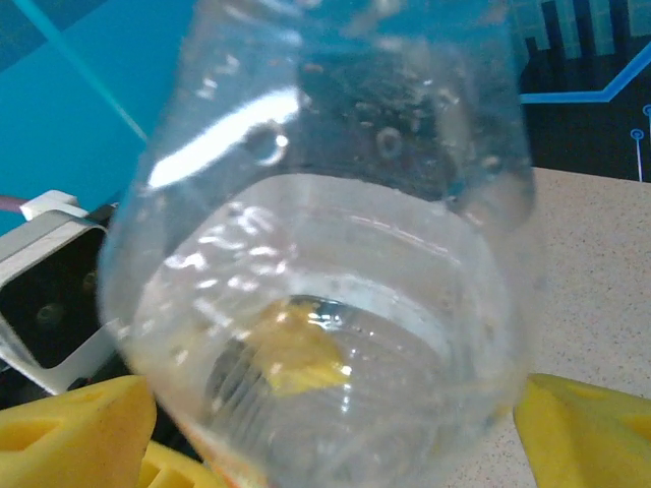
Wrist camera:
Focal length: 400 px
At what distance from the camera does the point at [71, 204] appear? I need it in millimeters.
approx. 150 millimeters

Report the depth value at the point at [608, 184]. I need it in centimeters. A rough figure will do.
approx. 64 centimeters

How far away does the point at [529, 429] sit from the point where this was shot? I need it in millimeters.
approx. 88 millimeters

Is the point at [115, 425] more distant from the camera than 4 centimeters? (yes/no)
yes

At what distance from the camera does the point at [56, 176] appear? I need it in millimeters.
approx. 546 millimeters

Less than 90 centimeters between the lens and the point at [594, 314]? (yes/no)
yes

